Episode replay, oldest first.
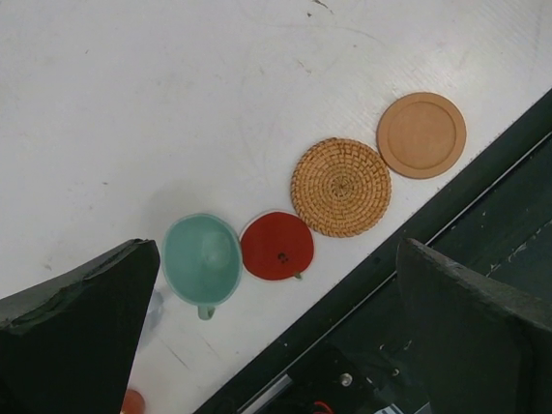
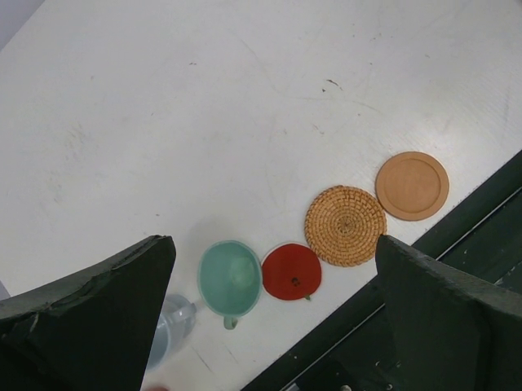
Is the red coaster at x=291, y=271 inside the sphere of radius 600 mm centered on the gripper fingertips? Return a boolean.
true
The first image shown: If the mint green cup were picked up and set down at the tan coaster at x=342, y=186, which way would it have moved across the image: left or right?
right
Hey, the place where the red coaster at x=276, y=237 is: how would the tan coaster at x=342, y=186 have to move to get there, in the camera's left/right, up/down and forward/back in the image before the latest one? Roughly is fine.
left: 71 mm / down: 57 mm / forward: 19 mm
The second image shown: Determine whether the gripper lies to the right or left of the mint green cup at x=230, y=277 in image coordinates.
right
